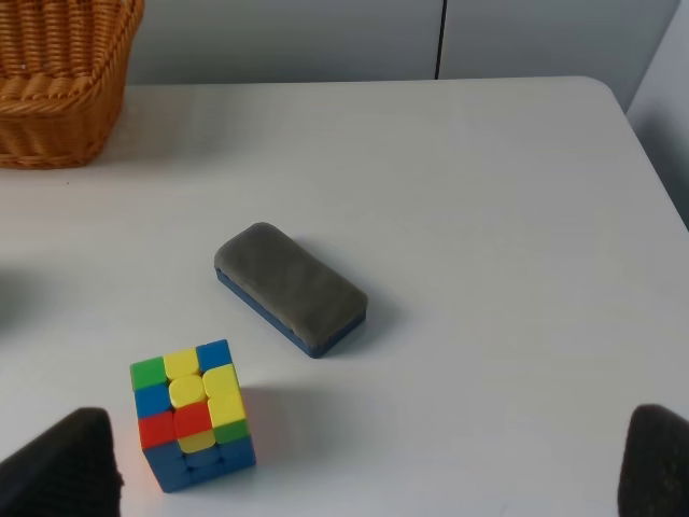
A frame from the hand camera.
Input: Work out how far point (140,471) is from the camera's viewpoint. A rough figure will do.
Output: 383 mm
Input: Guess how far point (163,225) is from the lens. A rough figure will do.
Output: 519 mm
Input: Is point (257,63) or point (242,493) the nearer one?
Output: Point (242,493)
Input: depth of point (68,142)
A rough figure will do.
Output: 534 mm
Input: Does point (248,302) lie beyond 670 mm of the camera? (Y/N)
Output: N
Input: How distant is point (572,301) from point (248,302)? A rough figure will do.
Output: 231 mm
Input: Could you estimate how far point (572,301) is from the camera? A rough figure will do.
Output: 466 mm
